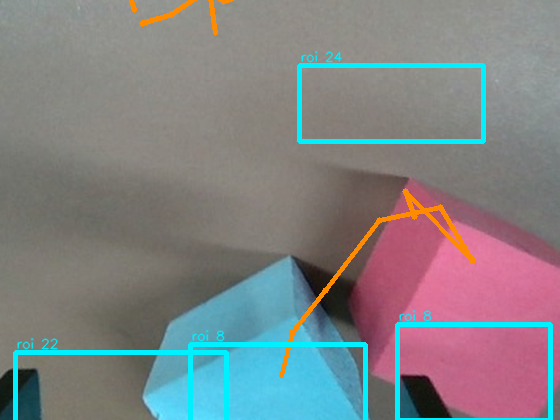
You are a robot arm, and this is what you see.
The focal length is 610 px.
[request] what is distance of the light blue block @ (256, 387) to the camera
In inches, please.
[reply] approximately 8.3 inches
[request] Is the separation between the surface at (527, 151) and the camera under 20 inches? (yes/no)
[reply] yes
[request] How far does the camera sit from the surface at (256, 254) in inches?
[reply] approximately 10.2 inches
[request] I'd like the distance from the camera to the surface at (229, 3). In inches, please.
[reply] approximately 9.1 inches
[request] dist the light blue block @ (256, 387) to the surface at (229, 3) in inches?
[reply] approximately 5.6 inches
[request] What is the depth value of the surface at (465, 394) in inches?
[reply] approximately 8.2 inches
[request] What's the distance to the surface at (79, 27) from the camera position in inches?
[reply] approximately 9.1 inches
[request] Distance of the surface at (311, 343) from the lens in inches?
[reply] approximately 8.1 inches
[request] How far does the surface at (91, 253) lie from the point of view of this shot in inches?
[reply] approximately 10.1 inches
